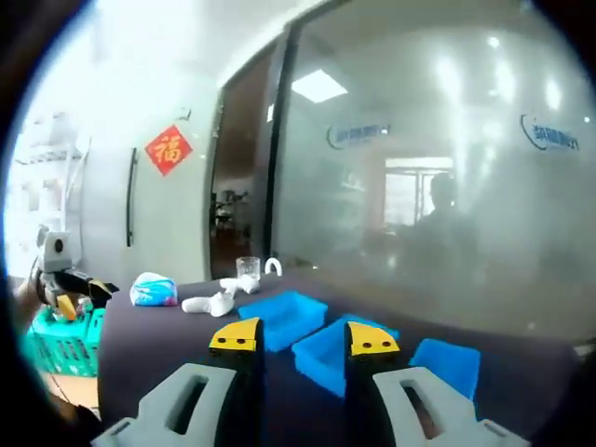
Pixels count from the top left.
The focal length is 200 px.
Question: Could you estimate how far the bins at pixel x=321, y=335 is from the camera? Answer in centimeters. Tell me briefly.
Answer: I'd say 31.4 centimeters.

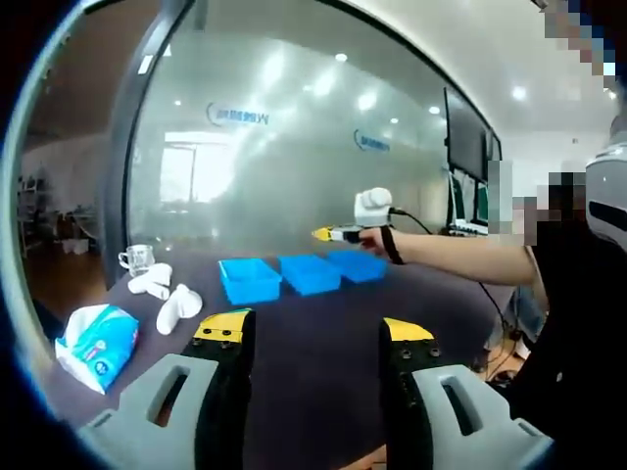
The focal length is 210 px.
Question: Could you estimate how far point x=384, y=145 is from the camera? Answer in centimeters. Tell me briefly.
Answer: I'd say 98.7 centimeters.

